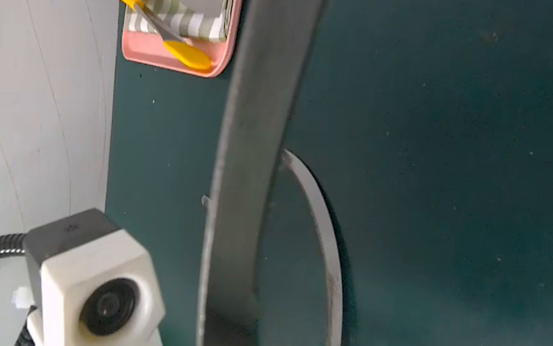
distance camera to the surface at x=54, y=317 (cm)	12.0
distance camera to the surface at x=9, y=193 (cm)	63.4
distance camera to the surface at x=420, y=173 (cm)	28.5
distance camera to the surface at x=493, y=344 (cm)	25.4
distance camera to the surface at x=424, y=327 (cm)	28.1
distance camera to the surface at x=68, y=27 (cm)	67.8
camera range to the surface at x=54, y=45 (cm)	66.4
